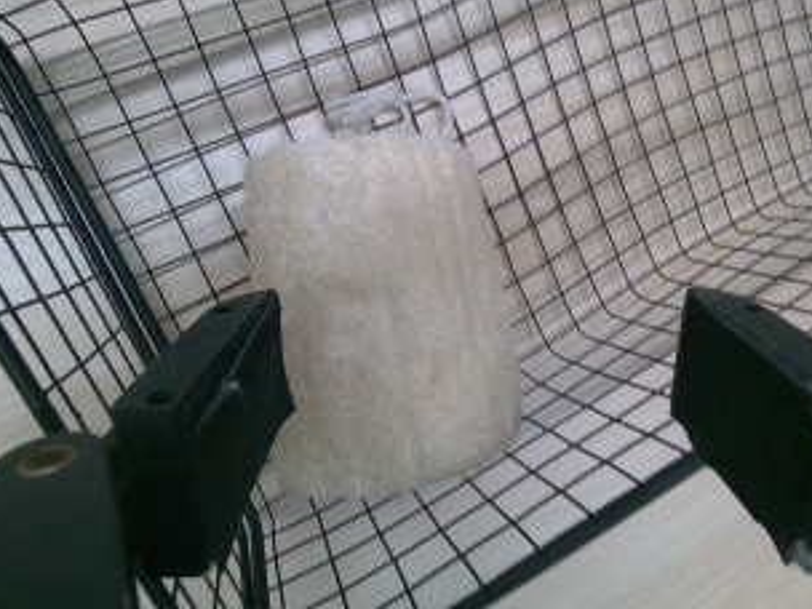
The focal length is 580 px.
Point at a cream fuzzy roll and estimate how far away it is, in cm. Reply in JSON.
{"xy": [375, 257], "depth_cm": 12.1}
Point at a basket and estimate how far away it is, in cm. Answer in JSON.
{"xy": [725, 129], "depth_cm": 22.1}
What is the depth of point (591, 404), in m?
0.21
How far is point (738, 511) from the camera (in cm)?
24.0
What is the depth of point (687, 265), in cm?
22.0
